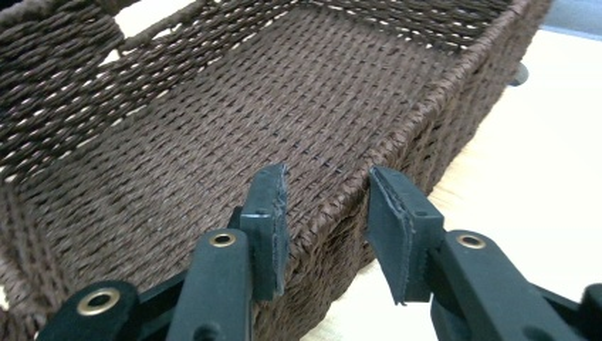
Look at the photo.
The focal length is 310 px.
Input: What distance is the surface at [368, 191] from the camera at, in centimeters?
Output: Approx. 10.3 cm.
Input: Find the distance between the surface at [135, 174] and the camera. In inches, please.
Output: Approx. 10.2 in.
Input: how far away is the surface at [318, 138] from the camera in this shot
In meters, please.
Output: Approx. 0.257 m.
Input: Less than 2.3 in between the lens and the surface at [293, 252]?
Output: Nope.
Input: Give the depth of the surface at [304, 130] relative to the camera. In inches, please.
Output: Approx. 10.4 in.
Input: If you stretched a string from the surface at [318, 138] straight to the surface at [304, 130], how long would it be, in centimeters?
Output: Approx. 1.6 cm.
